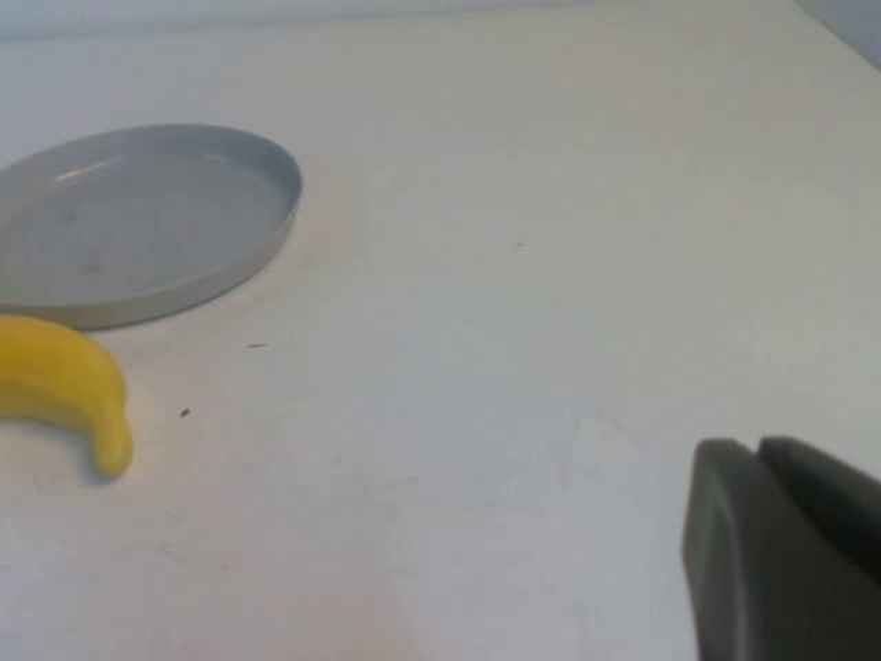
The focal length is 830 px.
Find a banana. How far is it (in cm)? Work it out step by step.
Position in the image: (59, 378)
Endpoints: (47, 422), (92, 340)
Apparent size = √((92 - 47)² + (422 - 340)²) = 94 px
Physical size ≈ 3.7 cm
Distance from the camera = focal length × physical size / apparent size = 830 × 3.7 / 94 = 32.7 cm
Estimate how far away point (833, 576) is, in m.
0.080
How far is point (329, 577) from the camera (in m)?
0.282
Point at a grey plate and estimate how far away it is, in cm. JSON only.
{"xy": [130, 226], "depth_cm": 46.7}
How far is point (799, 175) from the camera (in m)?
0.496
